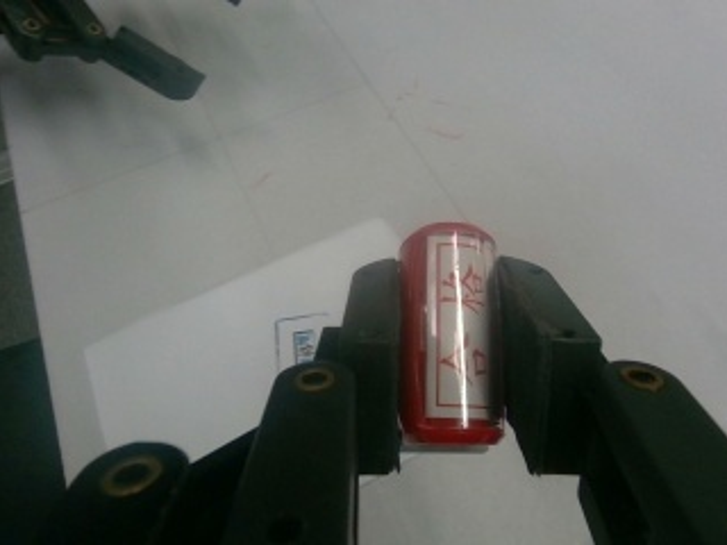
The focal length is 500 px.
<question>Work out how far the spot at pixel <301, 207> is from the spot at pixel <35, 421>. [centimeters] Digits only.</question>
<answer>21.2</answer>
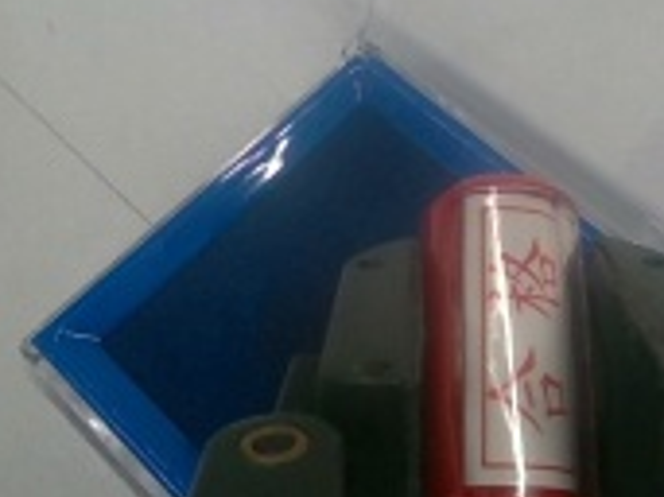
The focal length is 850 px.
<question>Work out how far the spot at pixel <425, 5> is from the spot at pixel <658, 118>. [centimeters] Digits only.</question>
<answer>5.8</answer>
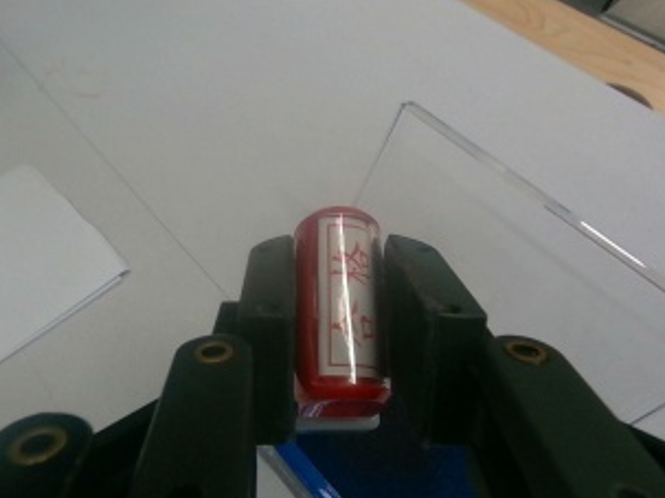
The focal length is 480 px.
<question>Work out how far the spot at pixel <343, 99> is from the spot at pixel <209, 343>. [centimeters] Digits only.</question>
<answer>27.7</answer>
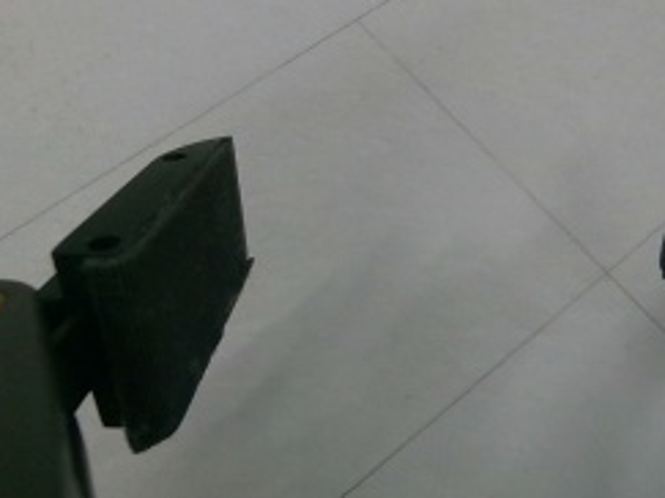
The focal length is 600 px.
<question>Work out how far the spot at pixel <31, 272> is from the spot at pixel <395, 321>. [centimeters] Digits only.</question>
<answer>8.3</answer>
